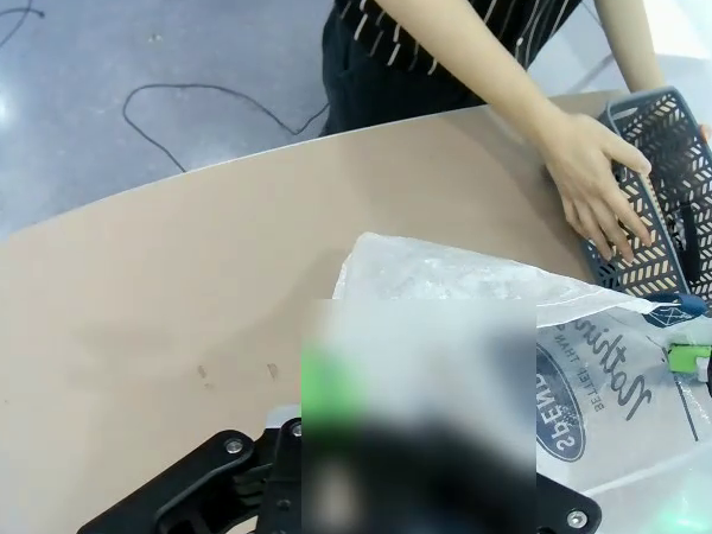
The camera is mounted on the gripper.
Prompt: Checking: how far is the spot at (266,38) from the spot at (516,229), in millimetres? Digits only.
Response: 1431

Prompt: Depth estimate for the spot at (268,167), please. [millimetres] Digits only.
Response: 383

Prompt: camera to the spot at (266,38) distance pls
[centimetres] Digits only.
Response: 147.4

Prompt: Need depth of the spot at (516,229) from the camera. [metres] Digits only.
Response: 0.439

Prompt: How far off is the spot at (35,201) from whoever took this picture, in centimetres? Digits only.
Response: 114.0

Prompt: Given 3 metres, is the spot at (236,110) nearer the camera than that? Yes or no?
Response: yes

